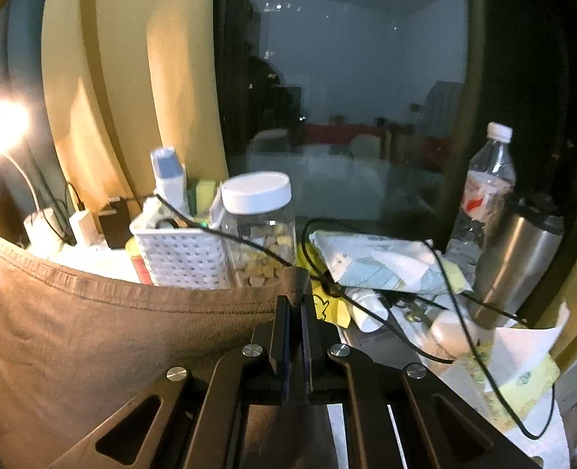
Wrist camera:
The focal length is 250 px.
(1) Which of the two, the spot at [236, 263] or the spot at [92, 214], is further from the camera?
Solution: the spot at [92, 214]
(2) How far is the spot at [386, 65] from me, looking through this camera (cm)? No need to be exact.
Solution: 37 cm
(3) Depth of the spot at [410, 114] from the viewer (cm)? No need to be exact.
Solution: 43 cm
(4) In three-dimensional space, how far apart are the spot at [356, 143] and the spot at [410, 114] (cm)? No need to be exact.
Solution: 14 cm
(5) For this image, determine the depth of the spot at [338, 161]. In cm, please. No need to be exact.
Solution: 48 cm
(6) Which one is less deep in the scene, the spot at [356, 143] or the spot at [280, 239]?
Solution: the spot at [280, 239]
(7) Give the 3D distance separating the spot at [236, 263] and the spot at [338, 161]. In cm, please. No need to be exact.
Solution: 34 cm
